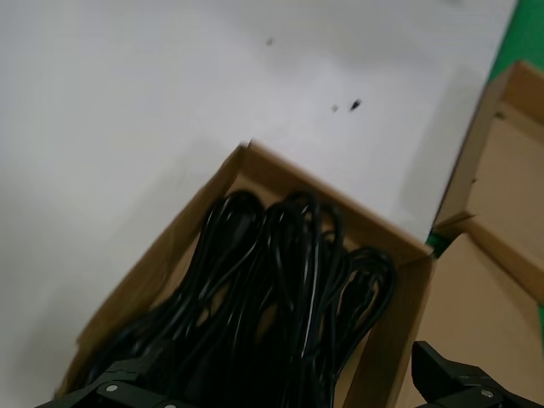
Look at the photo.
How far are the surface at (133, 154) and the surface at (531, 206) from each other in millimetres? No need to be exact. Number only. 430
Could you work out the distance between the surface at (2, 321) and the surface at (251, 273) in millimetres? No need to be exact. Number only. 176
Less than 500 millimeters between the lens and the surface at (133, 154)? Answer yes or no. yes
What's the distance between the surface at (97, 356) and the surface at (14, 321) in millimetres? No need to be exact. Number only. 78
Farther one, the surface at (524, 167) or the surface at (2, 321)? surface at (524, 167)
